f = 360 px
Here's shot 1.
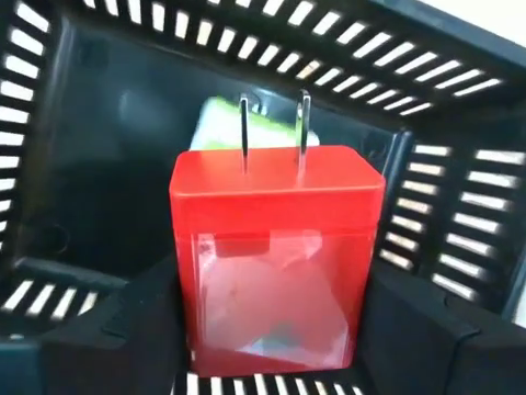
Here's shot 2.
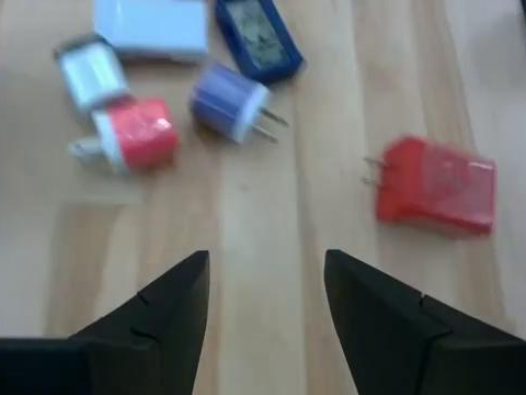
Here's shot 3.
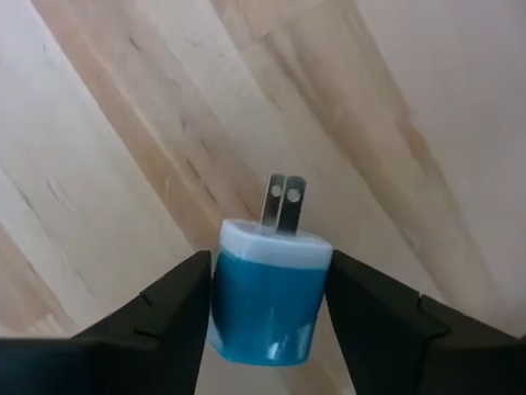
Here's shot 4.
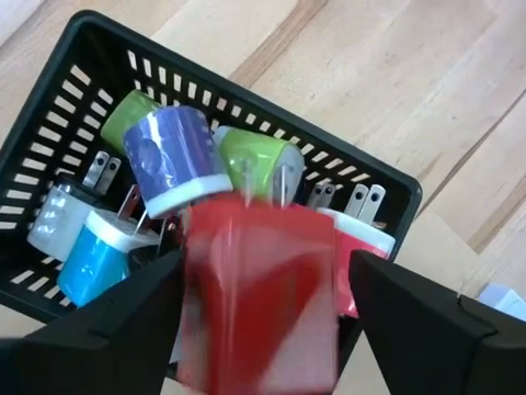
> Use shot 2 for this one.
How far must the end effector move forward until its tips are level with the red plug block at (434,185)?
3.3 in.
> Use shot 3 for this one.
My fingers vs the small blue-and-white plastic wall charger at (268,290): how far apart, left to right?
Left by 0.1 in.
